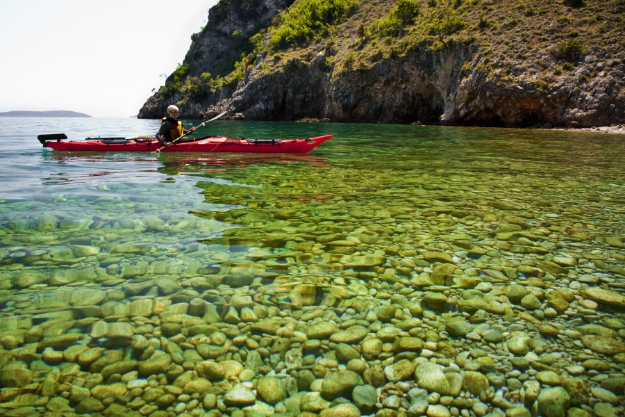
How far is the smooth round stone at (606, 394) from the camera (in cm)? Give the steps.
Edge pixels: (590, 389), (618, 401)
Real size ~ 20.2 cm
Size in pixels = sqrt((618 - 590)**2 + (401 - 389)**2) = 30 px
Focal length ~ 360 px
Distance from the camera = focal length * real size / size in pixels = 360 * 20.2 / 30 = 242.4 cm
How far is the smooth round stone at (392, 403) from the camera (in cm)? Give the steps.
Edge pixels: (382, 402), (400, 402)
Real size ~ 12.0 cm
Size in pixels = 400 - 382 = 18 px
Distance from the camera = focal length * real size / size in pixels = 360 * 12.0 / 18 = 240.0 cm
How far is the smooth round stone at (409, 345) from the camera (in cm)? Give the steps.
Edge pixels: (393, 345), (422, 344)
Real size ~ 24.1 cm
Size in pixels = sqrt((422 - 393)**2 + (345 - 344)**2) = 29 px
Distance from the camera = focal length * real size / size in pixels = 360 * 24.1 / 29 = 299.2 cm
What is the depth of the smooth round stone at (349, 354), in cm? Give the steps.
Edge pixels: (334, 354), (359, 354)
Real size ~ 19.6 cm
Size in pixels = 359 - 334 = 25 px
Distance from the camera = focal length * real size / size in pixels = 360 * 19.6 / 25 = 282.2 cm
